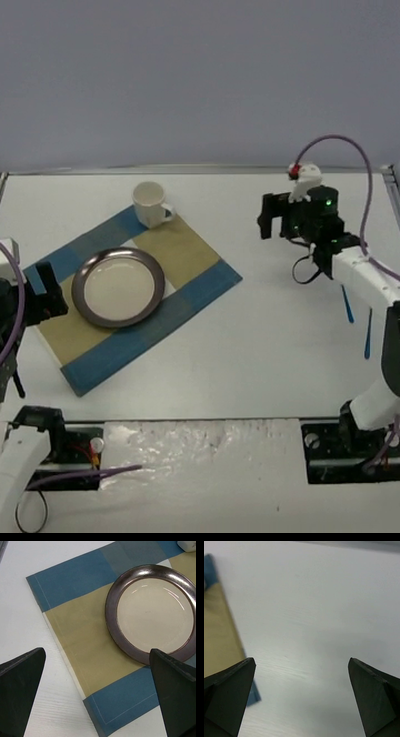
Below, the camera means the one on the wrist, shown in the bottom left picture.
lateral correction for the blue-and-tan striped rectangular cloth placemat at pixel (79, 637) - left
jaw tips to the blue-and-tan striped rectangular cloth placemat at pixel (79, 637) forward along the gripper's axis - 140 mm
